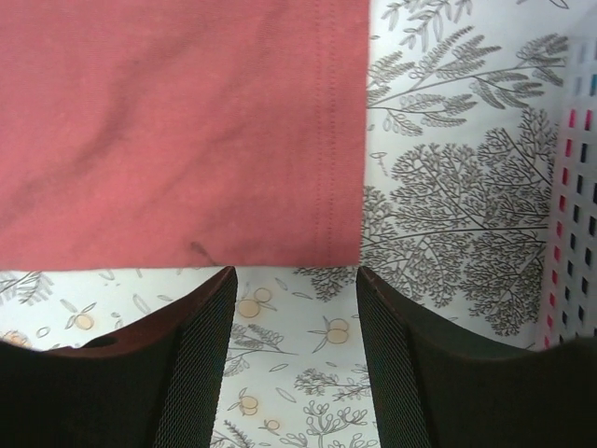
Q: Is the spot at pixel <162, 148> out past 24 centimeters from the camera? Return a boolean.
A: False
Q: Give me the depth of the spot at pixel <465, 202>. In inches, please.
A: 6.4
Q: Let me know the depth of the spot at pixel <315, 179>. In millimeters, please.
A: 159
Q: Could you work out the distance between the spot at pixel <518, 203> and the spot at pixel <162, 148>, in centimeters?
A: 16.0
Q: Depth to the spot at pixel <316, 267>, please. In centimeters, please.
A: 17.7
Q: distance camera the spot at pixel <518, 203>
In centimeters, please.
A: 16.2
